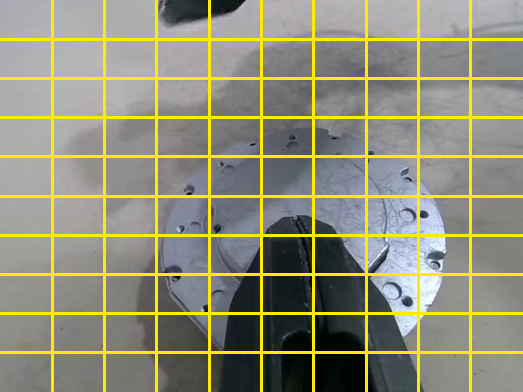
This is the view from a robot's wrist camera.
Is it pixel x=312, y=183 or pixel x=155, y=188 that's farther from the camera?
Pixel x=155, y=188.
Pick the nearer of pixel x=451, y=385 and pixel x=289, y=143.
Pixel x=451, y=385.
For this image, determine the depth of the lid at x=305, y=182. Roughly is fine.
5 inches.
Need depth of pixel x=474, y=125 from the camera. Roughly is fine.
7 inches.
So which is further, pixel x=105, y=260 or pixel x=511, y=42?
Pixel x=511, y=42.
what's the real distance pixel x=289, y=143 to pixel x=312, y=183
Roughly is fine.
1 inch.
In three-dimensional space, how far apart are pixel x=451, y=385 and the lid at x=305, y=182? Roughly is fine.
3 inches.
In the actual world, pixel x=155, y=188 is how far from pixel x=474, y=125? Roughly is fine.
6 inches.
